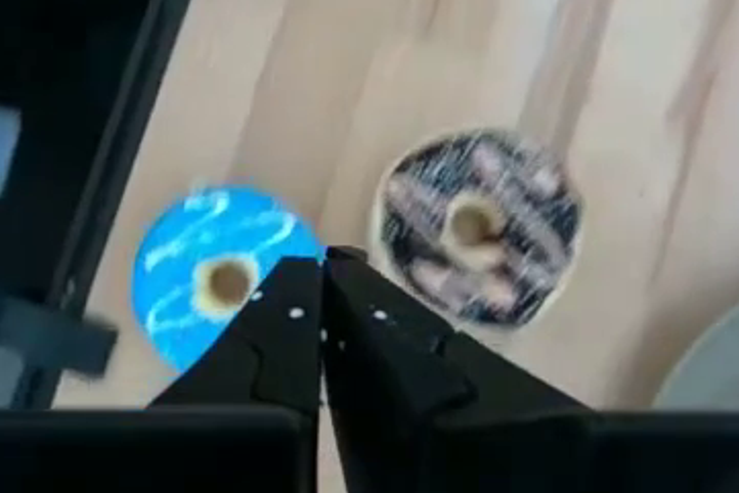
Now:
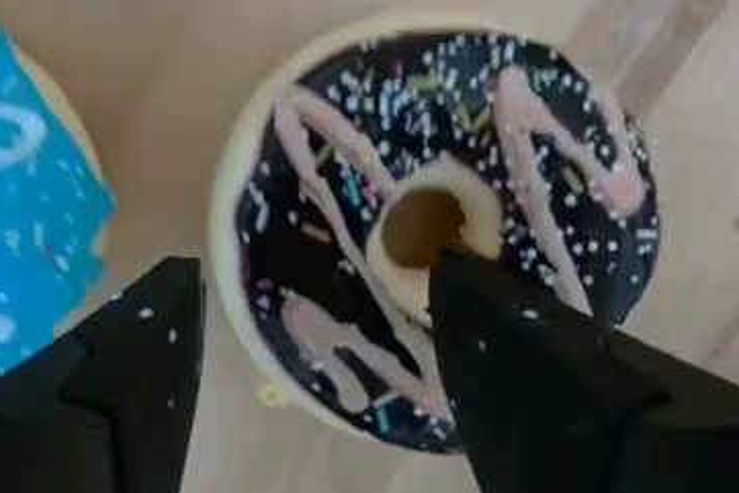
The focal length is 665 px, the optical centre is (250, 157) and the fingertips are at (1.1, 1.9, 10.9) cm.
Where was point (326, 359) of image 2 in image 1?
[440, 286]
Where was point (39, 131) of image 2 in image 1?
[291, 222]
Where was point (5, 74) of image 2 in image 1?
[272, 203]
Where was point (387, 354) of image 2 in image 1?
[468, 281]
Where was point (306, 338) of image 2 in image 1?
[429, 280]
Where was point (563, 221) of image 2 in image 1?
[527, 202]
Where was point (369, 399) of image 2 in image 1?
[466, 304]
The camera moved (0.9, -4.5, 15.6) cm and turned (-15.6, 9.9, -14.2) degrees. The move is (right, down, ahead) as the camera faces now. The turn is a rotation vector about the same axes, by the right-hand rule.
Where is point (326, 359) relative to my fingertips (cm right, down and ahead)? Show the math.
Same point in image 1: (440, 286)
Lens distortion: small
Corrected for the turn = (440, 286) rotated by (15.6, -9.9, 14.2) degrees = (305, 130)
Parallax in y = 130 − 359 = -229 px
Pixels from centre = 130 − 157 = -27 px
Depth = (focal length × move down − pixels from centre × move ahead) ÷ parallax = (665 × (-4.5) − (-27) × 15.6) ÷ (-229) = (-2992.5 − (-421.2)) ÷ (-229) = -2571.3 ÷ (-229) = 11.2 cm
Right of the camera = (x − centre x) × depth ÷ focal length = (326 − 250) × 11.2 ÷ 665 = 1.3 cm
Down from the camera = (y − centre y) × depth ÷ focal length = (359 − 157) × 11.2 ÷ 665 = 3.4 cm
Offset = (right, down, depth) − fingertips = (1.3, 3.4, 11.2) − (1.1, 1.9, 10.9) = (0.2, 1.5, 0.3) cm
Would closing now pinch that exact spot? maybe
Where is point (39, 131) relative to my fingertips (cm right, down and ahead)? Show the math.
Same point in image 1: (291, 222)
Lens distortion: small
Corrected for the turn = (291, 222) rotated by (15.6, -9.9, 14.2) degrees = (181, 35)
Parallax in x = 181 − 39 = 142 px
Pixels from centre = 181 − 250 = -69 px
Depth = (focal length × move right − pixels from centre × move ahead) ÷ parallax = (665 × 0.9 − (-69) × 15.6) ÷ 142 = (598.5 − (-1076.4)) ÷ 142 = 1674.9 ÷ 142 = 11.8 cm
Right of the camera = (x − centre x) × depth ÷ focal length = (39 − 250) × 11.8 ÷ 665 = -3.7 cm
Down from the camera = (y − centre y) × depth ÷ focal length = (131 − 157) × 11.8 ÷ 665 = -0.5 cm
Offset = (right, down, depth) − fingertips = (-3.7, -0.5, 11.8) − (1.1, 1.9, 10.9) = (-4.8, -2.4, 0.9) cm
Would closing now pinch that exact spot? no
